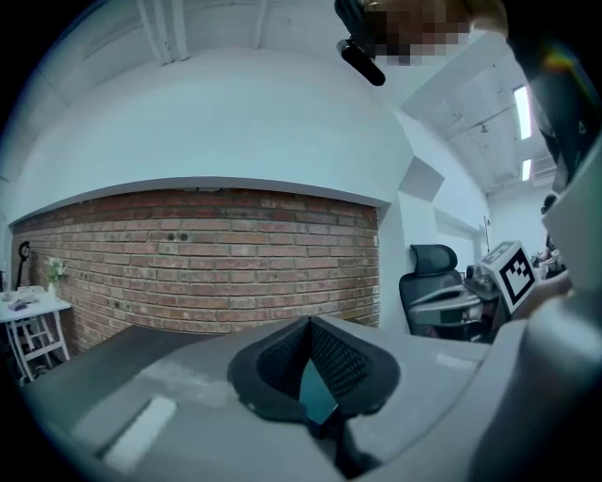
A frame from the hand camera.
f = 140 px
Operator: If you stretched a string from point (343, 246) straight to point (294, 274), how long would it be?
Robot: 30.6 centimetres
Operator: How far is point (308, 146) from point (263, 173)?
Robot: 27.1 centimetres
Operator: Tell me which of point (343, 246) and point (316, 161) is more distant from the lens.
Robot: point (343, 246)
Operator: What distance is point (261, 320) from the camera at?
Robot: 59.3 centimetres
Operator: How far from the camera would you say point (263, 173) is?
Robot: 53.0 centimetres
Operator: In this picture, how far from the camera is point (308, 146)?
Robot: 60.6 centimetres
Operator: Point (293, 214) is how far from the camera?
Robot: 69.1 centimetres
